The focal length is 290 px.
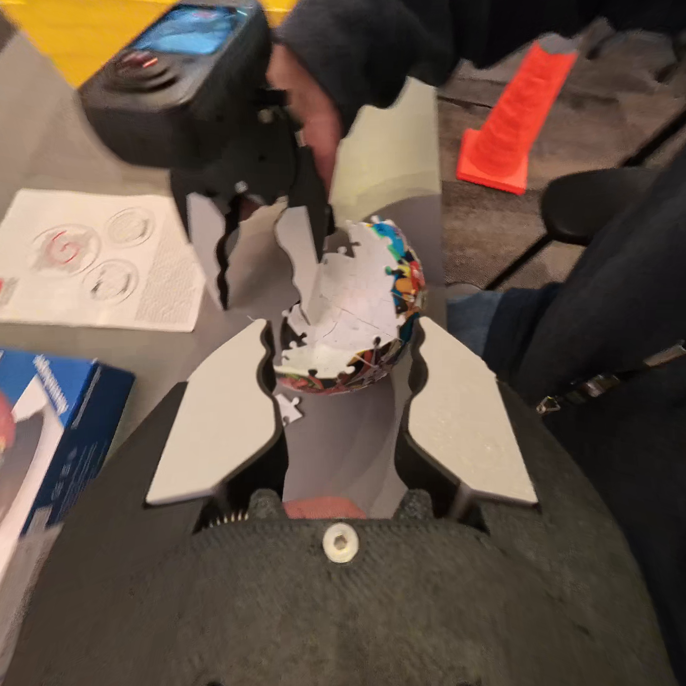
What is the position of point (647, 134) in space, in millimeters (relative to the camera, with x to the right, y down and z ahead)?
(1532, -1047, 1448)

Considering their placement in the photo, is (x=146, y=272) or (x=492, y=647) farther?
(x=146, y=272)

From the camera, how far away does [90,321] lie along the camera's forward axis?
0.259 meters

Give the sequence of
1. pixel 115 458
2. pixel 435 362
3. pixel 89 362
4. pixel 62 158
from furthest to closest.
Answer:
pixel 62 158, pixel 89 362, pixel 435 362, pixel 115 458

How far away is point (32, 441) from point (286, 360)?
0.165 m

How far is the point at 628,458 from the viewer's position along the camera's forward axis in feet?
0.493

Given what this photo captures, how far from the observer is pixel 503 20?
0.638 ft

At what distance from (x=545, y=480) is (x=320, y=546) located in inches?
1.96

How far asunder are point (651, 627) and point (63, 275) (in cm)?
40.1

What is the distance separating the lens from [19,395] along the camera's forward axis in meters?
0.190

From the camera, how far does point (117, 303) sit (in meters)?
0.266

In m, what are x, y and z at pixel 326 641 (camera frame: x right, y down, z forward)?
(-0.002, 0.041, 0.039)

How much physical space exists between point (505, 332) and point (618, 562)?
0.281 meters

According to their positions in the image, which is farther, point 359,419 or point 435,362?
point 359,419

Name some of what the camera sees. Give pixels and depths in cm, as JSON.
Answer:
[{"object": "grey table", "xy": [155, 352], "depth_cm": 25.4}, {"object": "blue puzzle box", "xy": [55, 427], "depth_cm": 18.6}, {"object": "instruction sheet", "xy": [104, 259], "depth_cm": 28.1}, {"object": "puzzle ball", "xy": [356, 308], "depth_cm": 20.4}, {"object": "orange cone", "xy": [508, 122], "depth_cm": 108.4}]

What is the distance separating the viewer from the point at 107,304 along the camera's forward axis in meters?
0.265

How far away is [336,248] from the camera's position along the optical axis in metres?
0.297

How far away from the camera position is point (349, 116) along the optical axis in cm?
19.9
